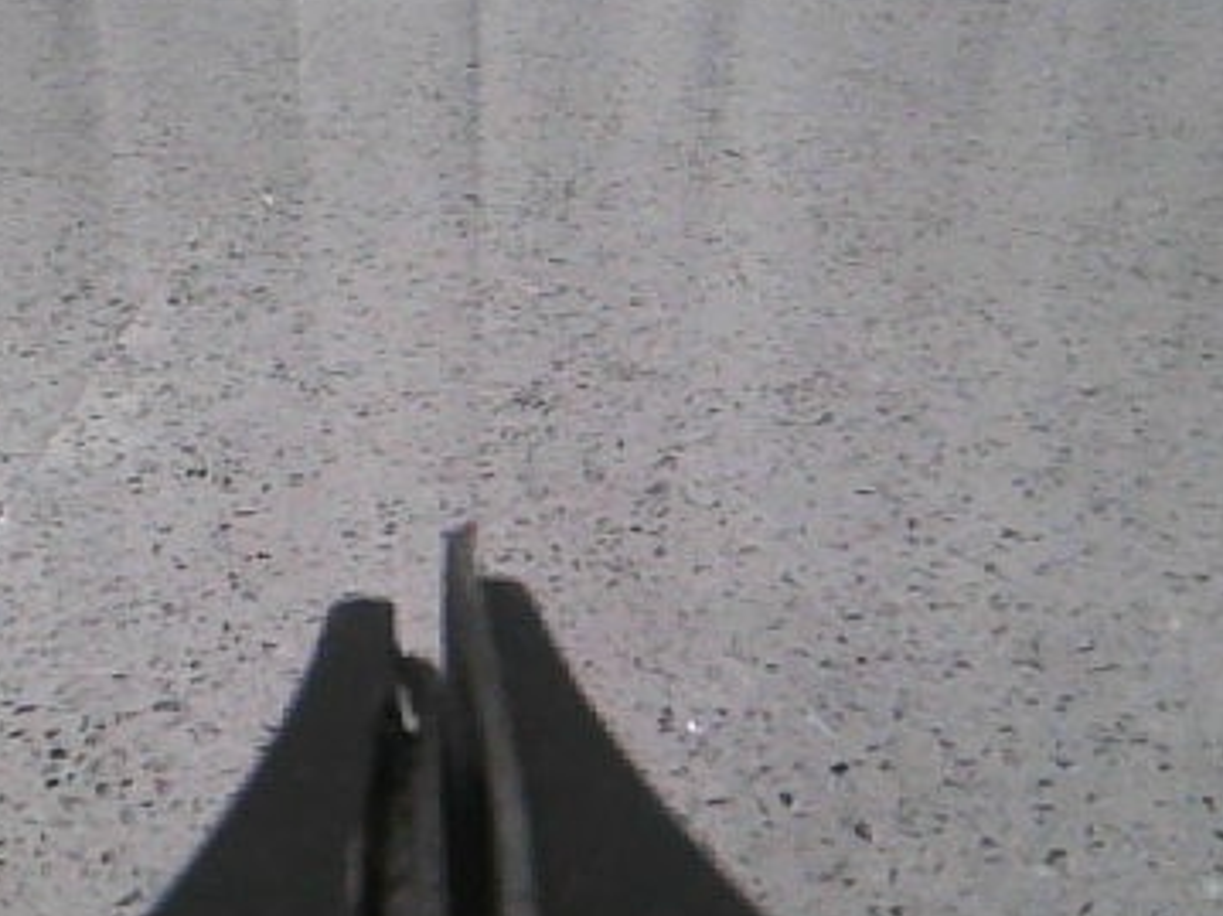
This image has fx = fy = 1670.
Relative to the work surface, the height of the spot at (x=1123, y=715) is 0.0 inches.
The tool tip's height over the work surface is 3.3 inches.
